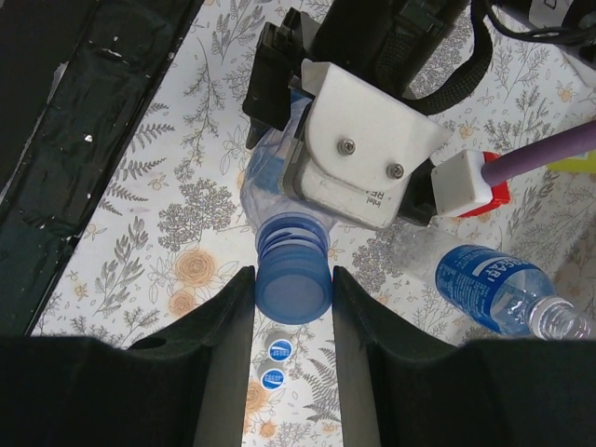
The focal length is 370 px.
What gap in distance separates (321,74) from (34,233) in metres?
0.335

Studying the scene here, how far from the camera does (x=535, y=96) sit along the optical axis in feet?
1.399

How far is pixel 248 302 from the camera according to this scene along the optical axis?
0.119 meters

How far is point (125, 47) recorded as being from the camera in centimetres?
31.8

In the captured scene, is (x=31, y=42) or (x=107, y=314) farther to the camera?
(x=107, y=314)

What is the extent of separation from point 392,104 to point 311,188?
0.039m

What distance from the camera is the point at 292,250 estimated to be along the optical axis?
0.469 ft

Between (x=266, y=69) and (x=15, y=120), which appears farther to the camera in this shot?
(x=15, y=120)

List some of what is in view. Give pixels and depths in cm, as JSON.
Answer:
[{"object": "blue bottle cap", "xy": [293, 284], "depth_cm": 13.5}]

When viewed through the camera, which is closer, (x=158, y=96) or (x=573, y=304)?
(x=158, y=96)

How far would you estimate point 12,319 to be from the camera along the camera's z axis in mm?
348

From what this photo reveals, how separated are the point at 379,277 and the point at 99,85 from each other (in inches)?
13.66

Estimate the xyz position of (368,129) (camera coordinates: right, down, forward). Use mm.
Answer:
(23, -32, 121)

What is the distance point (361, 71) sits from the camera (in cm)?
16.8

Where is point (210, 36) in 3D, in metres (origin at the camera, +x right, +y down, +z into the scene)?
(-0.079, -0.173, 0.330)

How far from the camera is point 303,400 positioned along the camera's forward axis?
448mm

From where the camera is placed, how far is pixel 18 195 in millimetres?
324

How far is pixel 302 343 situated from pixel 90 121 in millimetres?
316
